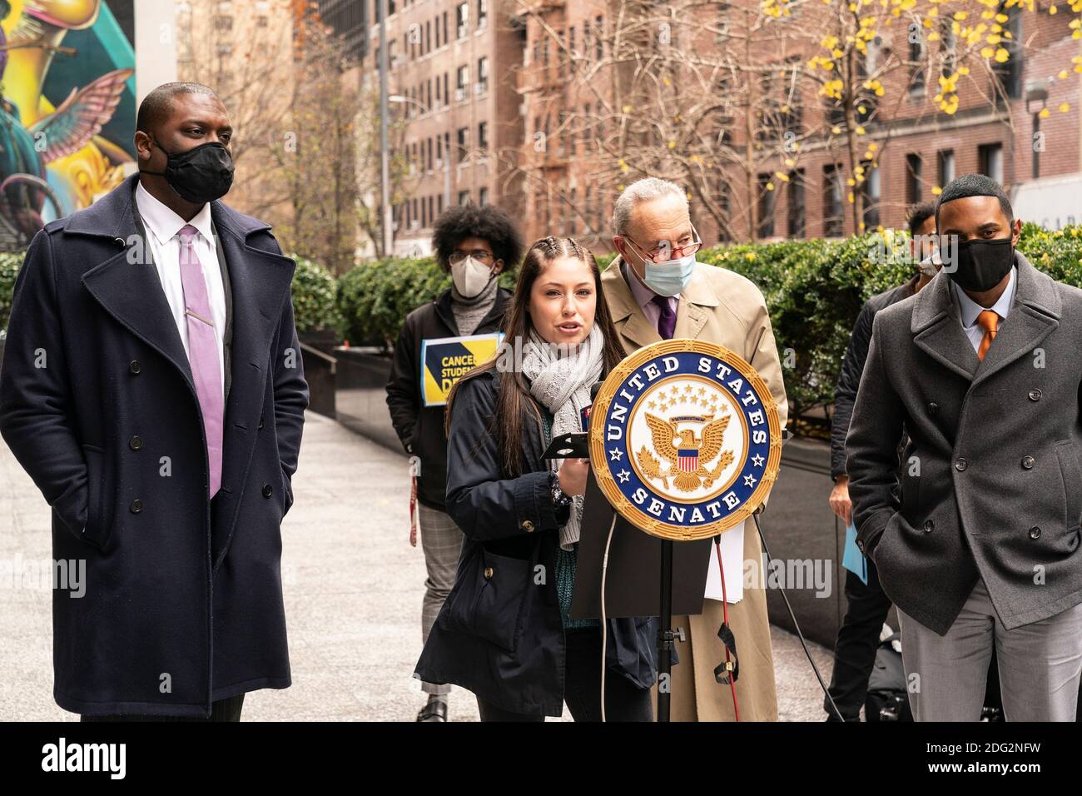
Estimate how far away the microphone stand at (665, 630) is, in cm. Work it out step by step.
Edge pixels: (668, 540), (663, 722)
Real size ≈ 39.4 cm
Size in pixels = sqrt((668 - 663)^2 + (722 - 540)^2) = 182 px
Focal length ≈ 1420 px
Distance from the camera = focal length * real size / size in pixels = 1420 * 39.4 / 182 = 307.4 cm
